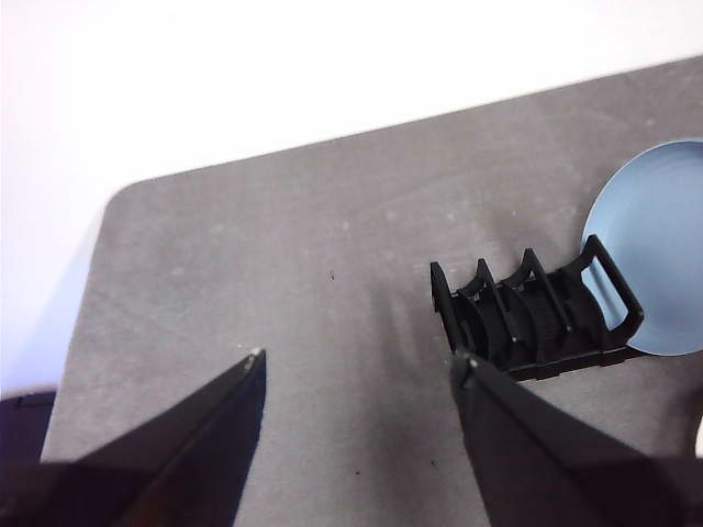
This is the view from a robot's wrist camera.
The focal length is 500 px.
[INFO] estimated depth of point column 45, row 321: 102.1 cm
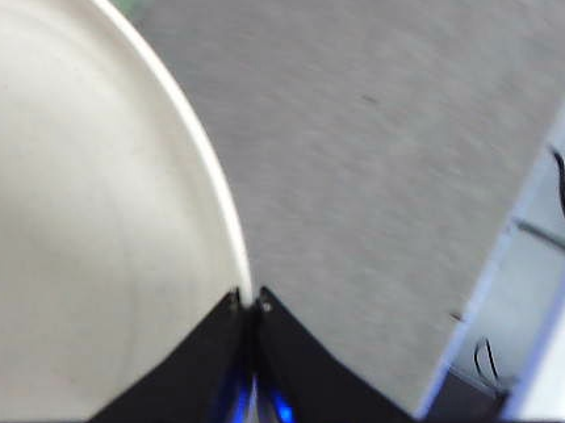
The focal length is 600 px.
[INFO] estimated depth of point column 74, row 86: 14.8 cm
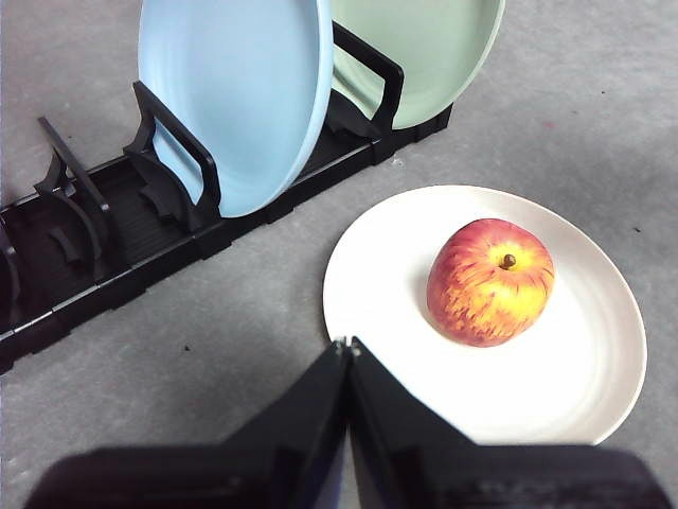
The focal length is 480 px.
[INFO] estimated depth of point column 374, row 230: 35.1 cm
